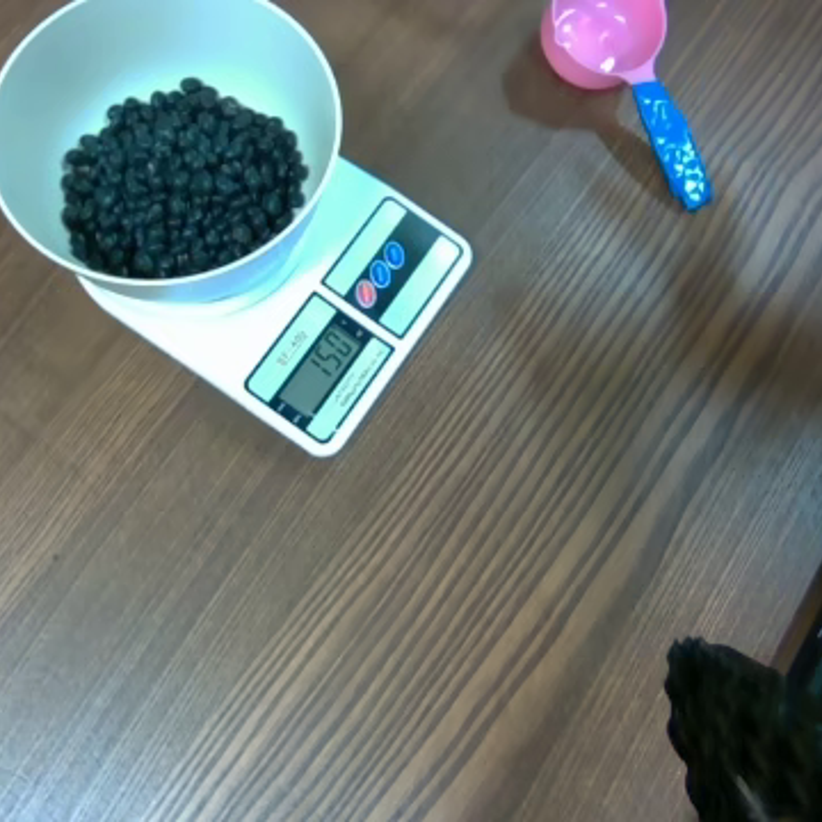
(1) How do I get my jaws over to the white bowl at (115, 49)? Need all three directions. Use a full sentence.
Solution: To bring the fingertips to the white bowl, the gripper must move 4.8 inches to the left, 2.9 inches up and 14.2 inches forward.
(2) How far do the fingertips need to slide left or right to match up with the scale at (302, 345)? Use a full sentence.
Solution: To line the gripper up with the scale, it needs to move 0.9 inches to the left.
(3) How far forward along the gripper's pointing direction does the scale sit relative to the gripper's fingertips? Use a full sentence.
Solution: To be level with the scale, the gripper must still advance 12.1 inches.
